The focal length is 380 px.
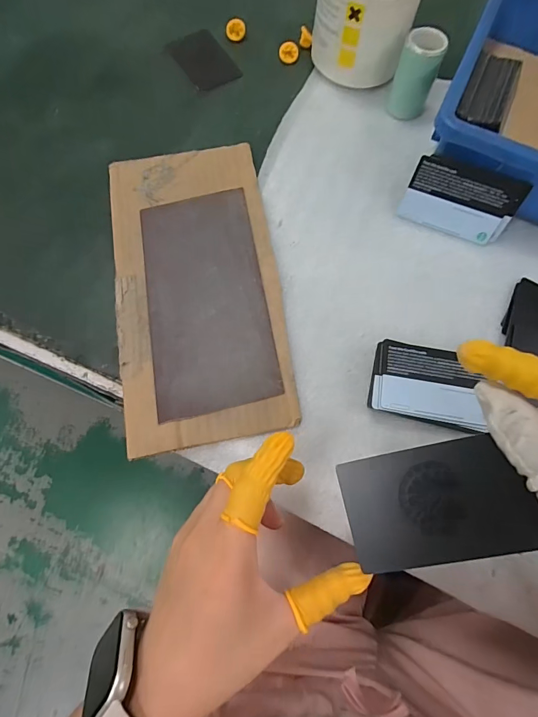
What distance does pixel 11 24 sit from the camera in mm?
419

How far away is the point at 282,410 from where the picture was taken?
289 mm

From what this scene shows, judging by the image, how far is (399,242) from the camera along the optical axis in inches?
13.62

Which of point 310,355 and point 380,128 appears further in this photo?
point 380,128

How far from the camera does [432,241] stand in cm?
34.6

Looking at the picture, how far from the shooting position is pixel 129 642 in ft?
0.629

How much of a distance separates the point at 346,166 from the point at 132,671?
40.8 cm

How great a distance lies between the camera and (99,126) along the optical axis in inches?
14.91

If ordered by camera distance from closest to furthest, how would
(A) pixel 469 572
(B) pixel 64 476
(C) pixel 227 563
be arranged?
(C) pixel 227 563 → (A) pixel 469 572 → (B) pixel 64 476

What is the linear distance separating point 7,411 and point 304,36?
111.7 centimetres

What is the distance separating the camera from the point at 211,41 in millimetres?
416

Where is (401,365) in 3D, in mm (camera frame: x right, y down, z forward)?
(101, 5, 287)

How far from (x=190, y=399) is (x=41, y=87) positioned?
0.383m

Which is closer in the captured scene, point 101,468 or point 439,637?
point 439,637

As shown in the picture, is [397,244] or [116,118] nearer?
[397,244]

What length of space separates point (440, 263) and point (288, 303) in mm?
145

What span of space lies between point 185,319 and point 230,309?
3.8 cm

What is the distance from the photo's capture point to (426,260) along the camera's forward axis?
0.341 m

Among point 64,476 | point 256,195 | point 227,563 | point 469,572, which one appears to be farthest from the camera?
point 64,476

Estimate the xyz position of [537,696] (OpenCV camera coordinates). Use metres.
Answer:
(0.240, 0.302, 0.336)

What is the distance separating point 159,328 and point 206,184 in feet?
0.489

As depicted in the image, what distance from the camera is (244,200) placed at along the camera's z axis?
0.347 meters

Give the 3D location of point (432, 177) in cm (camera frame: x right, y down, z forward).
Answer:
(14.1, -15.5, 32.3)
